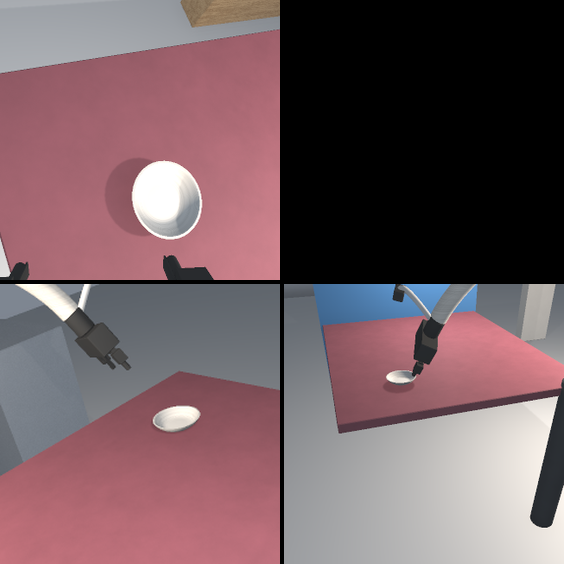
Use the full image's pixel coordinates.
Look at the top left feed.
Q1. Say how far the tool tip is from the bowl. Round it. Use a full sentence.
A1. The bowl lies roughly 17 cm from the fingertips.

